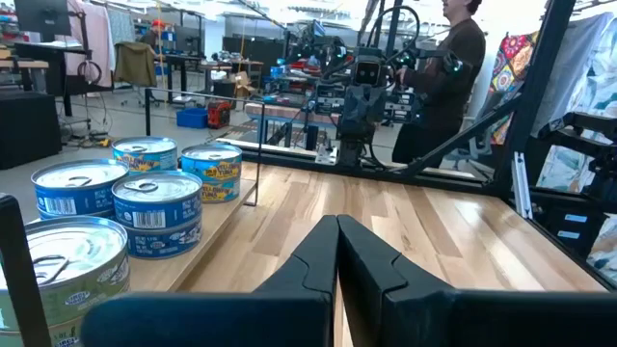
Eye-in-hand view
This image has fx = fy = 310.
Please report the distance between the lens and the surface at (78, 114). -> 153.3 in
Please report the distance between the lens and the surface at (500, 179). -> 28.6 in
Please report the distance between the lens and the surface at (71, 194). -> 11.6 in
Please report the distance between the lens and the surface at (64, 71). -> 136.0 in
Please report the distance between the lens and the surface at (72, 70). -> 139.2 in
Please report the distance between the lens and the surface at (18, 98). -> 106.1 in
